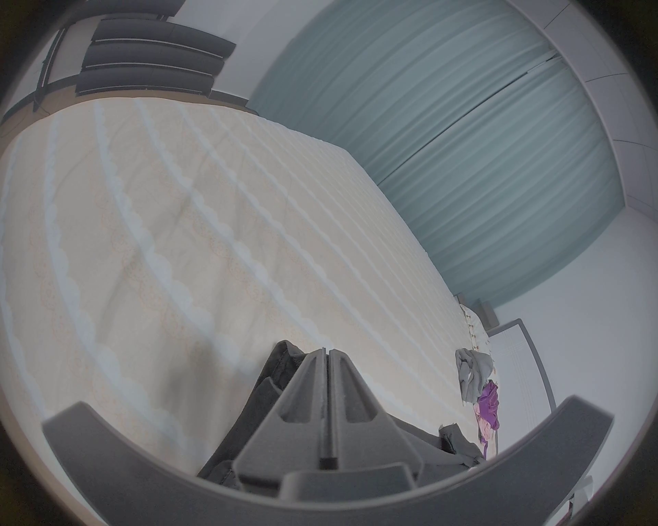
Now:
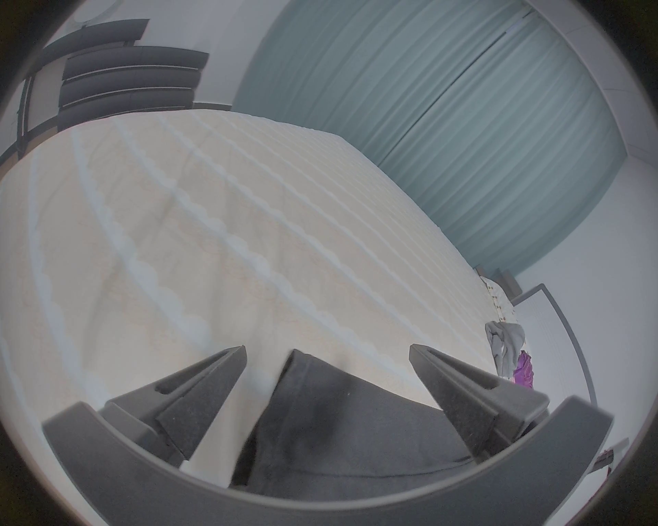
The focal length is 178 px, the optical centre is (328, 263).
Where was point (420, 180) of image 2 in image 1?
[416, 205]
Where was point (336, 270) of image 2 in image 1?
[322, 284]
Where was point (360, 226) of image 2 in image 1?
[350, 245]
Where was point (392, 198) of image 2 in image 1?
[385, 219]
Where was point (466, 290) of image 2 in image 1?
[443, 316]
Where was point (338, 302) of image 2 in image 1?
[320, 312]
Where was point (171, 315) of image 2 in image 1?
[180, 306]
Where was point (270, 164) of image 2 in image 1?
[278, 176]
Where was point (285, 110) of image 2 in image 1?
[299, 115]
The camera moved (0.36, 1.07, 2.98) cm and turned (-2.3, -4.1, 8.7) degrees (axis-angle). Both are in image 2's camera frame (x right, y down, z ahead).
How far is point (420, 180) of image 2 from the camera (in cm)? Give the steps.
In image 1: (416, 205)
Lens distortion: too large to triangulate
Estimated depth ≈ 122.2 cm
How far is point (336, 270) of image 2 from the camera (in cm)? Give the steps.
In image 1: (322, 284)
Lens distortion: small
Without the rotation = (322, 284) rotated by (2.3, 4.1, -8.7) degrees = (337, 277)
Disparity in y = 277 - 270 = 7 px, too small to triangulate
Estimated depth ≈ 21.5 cm
